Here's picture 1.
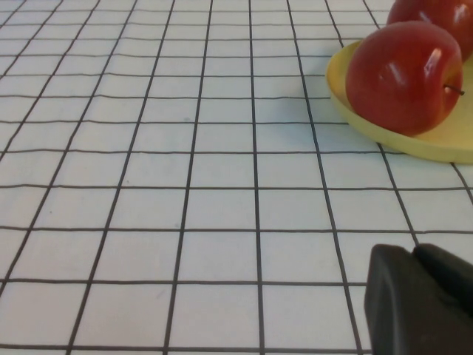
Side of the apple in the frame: right.
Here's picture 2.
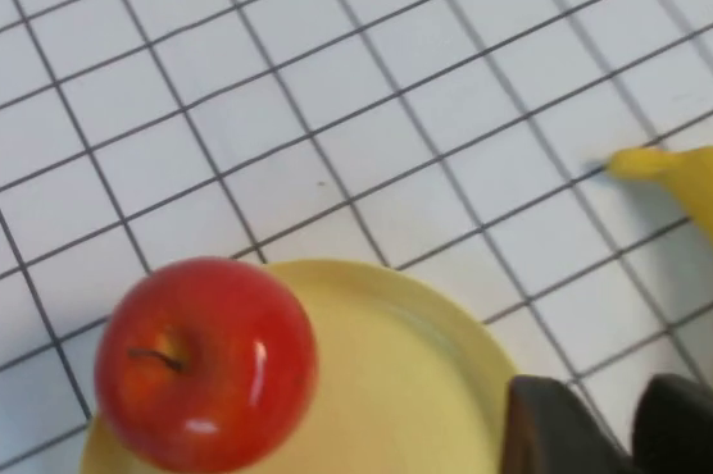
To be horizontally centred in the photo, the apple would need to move right.
